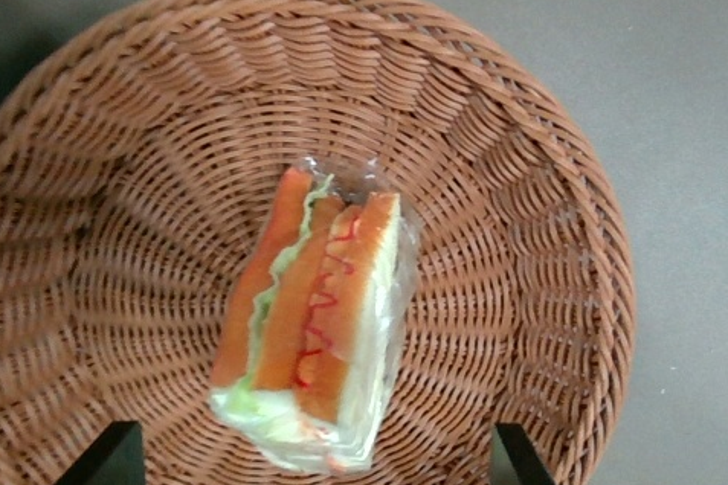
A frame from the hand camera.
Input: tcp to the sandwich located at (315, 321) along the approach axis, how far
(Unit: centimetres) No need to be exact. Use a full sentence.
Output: The along-axis distance from the fingertips to the sandwich located at (315, 321) works out to 3 centimetres.
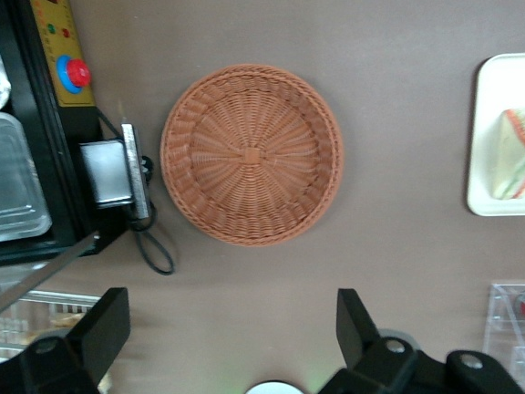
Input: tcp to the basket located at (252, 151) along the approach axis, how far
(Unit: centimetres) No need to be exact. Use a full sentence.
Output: The along-axis distance from the fingertips to the basket located at (252, 151) works out to 45 centimetres.
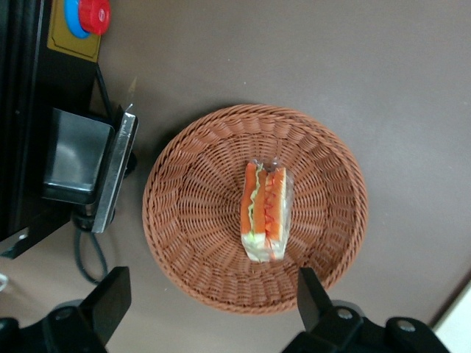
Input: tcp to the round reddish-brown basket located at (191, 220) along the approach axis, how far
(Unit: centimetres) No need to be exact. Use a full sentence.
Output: The along-axis distance from the fingertips to the round reddish-brown basket located at (191, 220) works out to 25 centimetres.
